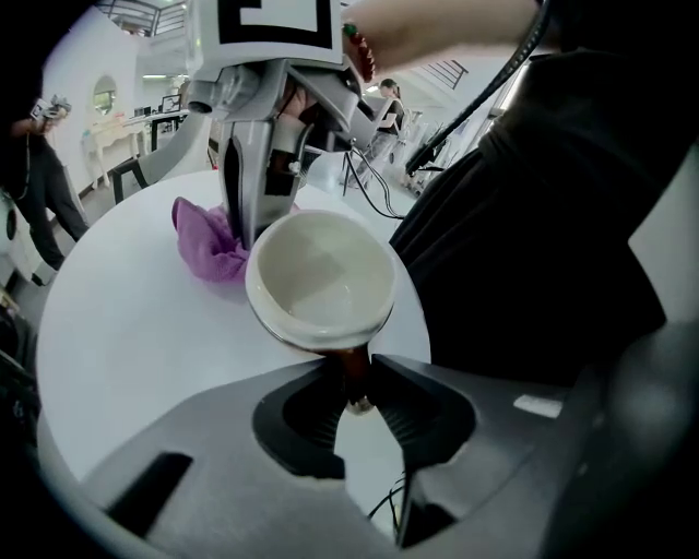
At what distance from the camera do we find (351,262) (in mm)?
135

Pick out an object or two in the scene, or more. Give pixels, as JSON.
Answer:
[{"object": "mug", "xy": [322, 277]}]
